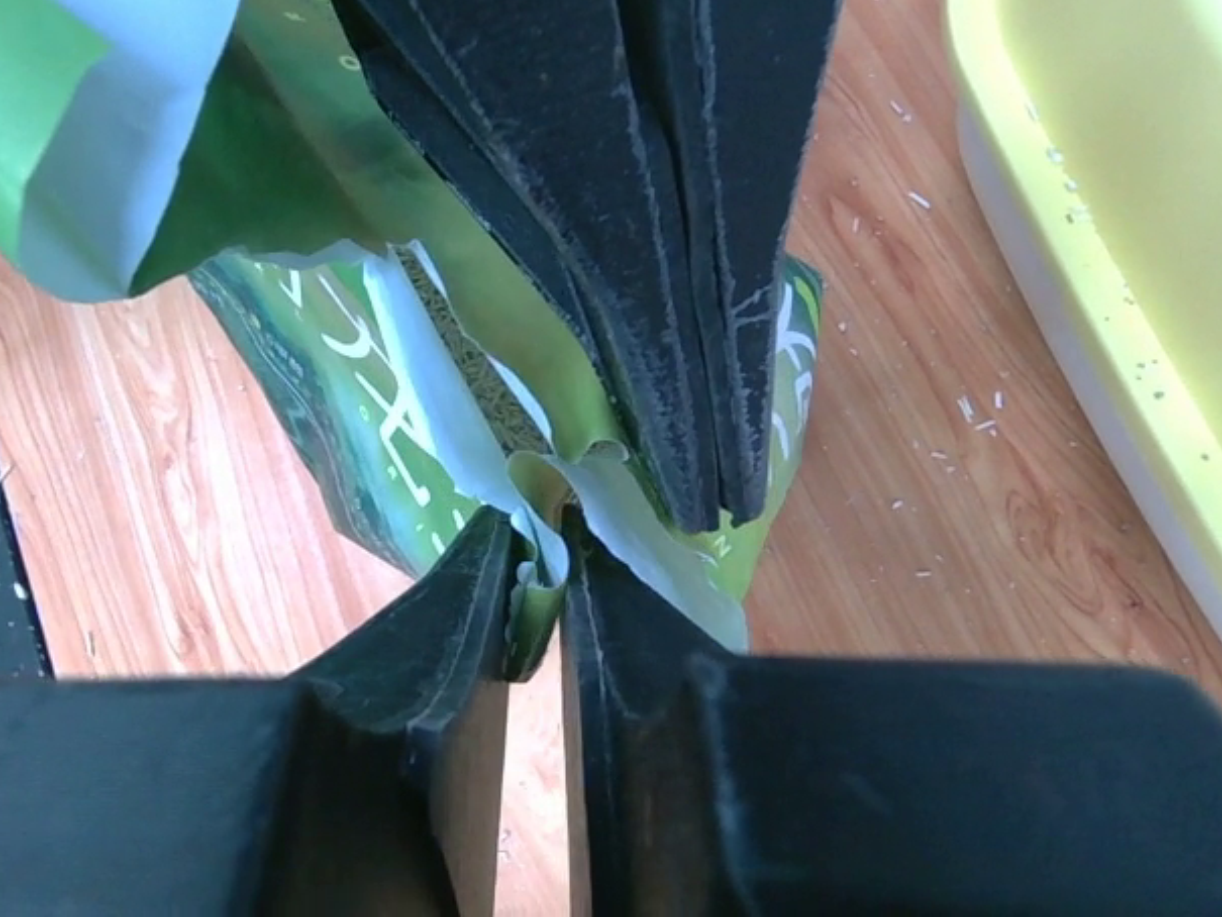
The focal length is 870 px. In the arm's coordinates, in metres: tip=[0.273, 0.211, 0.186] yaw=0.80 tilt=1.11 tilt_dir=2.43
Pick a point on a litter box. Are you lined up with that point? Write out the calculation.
Litter box: pixel (1182, 138)
Going straight down, the gripper lands at: (587, 584)
Offset right in the picture ≈ 0.146 m
Offset up in the picture ≈ 0.089 m
Picture right, in the arm's axes = (cos(yaw), sin(yaw)) = (cos(0.80), sin(0.80)) = (0.697, 0.717)
Picture up, in the arm's axes = (-sin(yaw), cos(yaw)) = (-0.717, 0.697)
Move = offset right × picture right + offset up × picture up = 0.146 × (0.697, 0.717) + 0.089 × (-0.717, 0.697) = (0.038, 0.167) m
New position = tip + move = (0.273, 0.211) + (0.038, 0.167) = (0.311, 0.378) m
Distance to move = √(0.038² + 0.167²) = 0.171 m
Lined up (within 0.02 m)? 0.171 ≥ 0.02, so no
